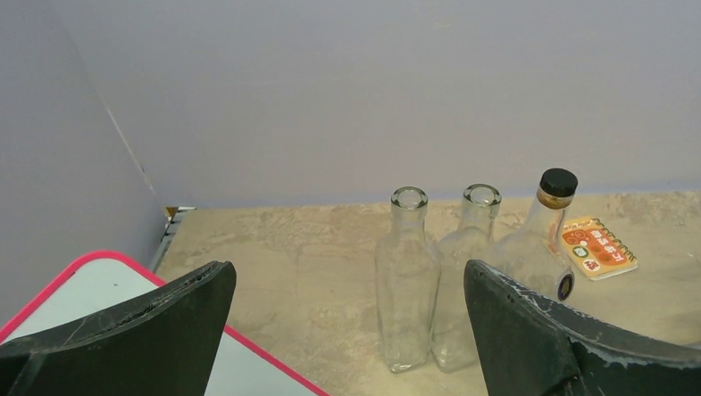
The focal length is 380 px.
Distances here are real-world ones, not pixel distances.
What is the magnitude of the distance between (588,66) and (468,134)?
18.5cm

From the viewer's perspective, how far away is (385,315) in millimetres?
386

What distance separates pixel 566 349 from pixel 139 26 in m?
0.603

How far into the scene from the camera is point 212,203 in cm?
71.7

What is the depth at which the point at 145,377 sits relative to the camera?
91 millimetres

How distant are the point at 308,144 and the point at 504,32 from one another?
12.87 inches

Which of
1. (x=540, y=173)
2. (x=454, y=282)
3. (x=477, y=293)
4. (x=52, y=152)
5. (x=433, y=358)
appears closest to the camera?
(x=477, y=293)

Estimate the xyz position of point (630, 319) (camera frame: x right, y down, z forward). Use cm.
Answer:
(36.4, 15.9, 47.7)

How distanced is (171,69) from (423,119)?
371 millimetres

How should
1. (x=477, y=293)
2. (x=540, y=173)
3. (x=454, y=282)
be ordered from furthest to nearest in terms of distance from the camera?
(x=540, y=173)
(x=454, y=282)
(x=477, y=293)

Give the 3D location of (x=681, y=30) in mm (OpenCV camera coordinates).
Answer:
(435, -220, 483)

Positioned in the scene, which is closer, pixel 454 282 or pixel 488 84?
pixel 454 282

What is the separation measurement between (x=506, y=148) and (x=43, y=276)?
0.665 meters

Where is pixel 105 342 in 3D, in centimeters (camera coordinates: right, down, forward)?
(-4.9, 2.9, 7.8)

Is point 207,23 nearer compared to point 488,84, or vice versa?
point 207,23

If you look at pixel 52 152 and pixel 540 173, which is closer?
pixel 52 152

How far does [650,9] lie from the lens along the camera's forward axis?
46.8cm

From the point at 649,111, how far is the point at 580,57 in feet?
0.521

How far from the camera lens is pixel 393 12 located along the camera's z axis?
1.597 ft

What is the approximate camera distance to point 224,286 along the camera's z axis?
0.140 m

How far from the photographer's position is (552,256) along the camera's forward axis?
35.3cm

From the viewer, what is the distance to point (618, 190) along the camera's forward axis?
657 millimetres

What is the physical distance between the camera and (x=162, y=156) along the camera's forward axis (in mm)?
654
